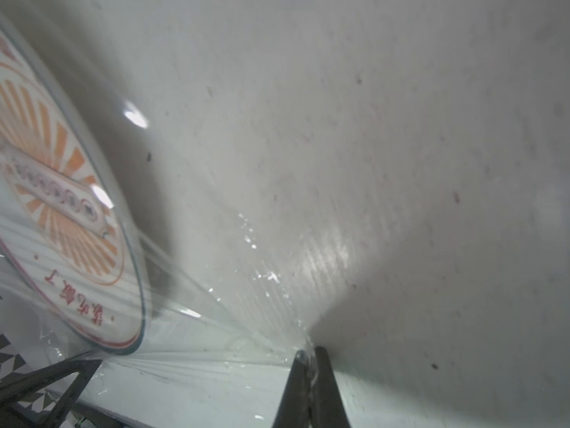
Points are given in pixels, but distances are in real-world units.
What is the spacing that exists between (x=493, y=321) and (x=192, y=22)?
0.11m

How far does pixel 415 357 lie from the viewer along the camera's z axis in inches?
2.96

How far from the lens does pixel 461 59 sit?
4.5 cm

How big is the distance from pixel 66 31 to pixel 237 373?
14.6 centimetres

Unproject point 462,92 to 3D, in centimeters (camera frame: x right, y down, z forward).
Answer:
(3.5, -2.2, 4.7)

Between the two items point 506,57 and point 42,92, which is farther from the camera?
point 42,92

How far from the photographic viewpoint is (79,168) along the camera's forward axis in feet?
0.33

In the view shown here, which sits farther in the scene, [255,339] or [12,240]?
[12,240]

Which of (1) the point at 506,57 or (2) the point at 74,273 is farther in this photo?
(2) the point at 74,273

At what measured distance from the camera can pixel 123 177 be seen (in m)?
0.10

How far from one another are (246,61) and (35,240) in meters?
0.20

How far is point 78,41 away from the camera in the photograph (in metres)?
0.08

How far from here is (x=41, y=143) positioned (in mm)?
106

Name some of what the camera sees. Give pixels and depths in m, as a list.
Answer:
- plate (31, 186): 0.134 m

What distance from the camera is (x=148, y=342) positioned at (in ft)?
0.51

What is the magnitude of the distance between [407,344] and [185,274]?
0.09 m

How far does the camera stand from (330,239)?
71 mm

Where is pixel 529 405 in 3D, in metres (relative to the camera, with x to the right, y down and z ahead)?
(0.067, 0.049, 0.064)
